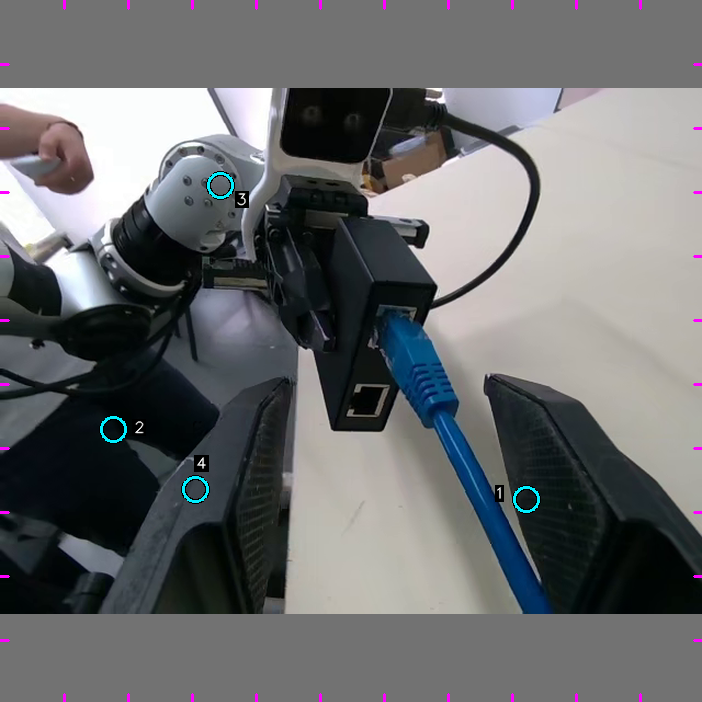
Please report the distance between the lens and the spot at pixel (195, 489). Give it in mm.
63 mm

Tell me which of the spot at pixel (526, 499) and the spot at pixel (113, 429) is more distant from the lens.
the spot at pixel (113, 429)

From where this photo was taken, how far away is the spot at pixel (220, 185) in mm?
250 mm

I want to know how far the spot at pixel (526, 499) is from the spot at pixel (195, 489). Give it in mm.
60 mm

